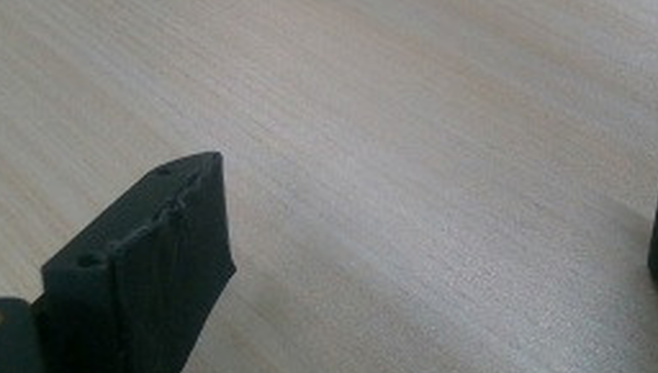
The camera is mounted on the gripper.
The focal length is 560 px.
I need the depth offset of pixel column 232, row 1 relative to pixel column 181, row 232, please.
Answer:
77 mm.
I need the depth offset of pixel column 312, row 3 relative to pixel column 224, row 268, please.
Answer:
45 mm.
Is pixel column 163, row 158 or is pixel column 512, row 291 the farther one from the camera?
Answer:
Pixel column 163, row 158.
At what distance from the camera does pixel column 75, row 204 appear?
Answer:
138 mm.
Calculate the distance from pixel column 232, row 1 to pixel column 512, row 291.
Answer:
109 mm.
